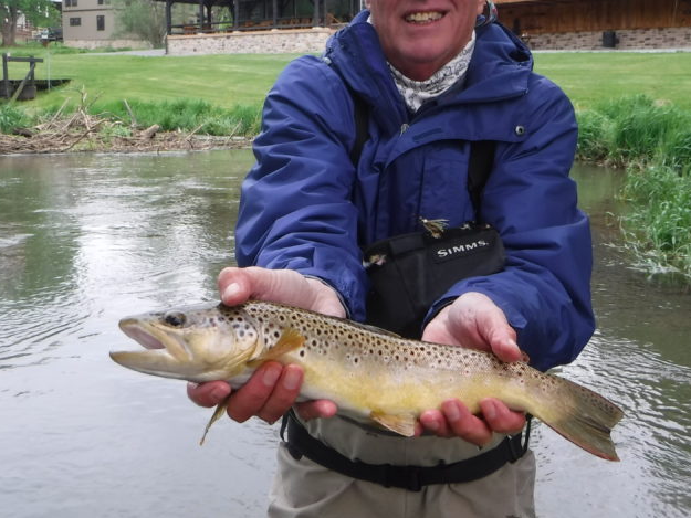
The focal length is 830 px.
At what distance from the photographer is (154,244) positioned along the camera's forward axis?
30.3 ft

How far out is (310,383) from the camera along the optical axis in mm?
2125

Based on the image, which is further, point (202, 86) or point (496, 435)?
point (202, 86)

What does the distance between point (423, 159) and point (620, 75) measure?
23372 millimetres

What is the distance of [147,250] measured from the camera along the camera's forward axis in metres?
8.95

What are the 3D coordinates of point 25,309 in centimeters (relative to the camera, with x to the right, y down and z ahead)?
(-257, 40, 695)

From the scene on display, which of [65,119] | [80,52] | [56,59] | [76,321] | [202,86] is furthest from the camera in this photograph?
[80,52]

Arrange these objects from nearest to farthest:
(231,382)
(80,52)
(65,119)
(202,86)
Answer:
(231,382)
(65,119)
(202,86)
(80,52)

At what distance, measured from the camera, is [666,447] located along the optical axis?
4.44 meters

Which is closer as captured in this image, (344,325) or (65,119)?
(344,325)

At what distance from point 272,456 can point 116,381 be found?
4.73 ft

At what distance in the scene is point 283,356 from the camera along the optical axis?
2.06m

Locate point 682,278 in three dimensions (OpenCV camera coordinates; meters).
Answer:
(2.99, 0.18, 7.25)

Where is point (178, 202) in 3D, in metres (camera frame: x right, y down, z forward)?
(-2.39, -0.82, 12.09)

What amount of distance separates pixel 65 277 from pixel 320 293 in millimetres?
6176

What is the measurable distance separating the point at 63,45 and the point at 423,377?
72278 millimetres

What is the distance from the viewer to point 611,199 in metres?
10.9

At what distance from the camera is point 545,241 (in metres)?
2.37

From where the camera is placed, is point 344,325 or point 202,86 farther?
point 202,86

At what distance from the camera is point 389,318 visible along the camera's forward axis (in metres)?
2.51

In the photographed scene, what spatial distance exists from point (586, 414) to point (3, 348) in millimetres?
4830

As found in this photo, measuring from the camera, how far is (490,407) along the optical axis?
7.20ft

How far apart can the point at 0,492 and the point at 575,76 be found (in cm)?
2304
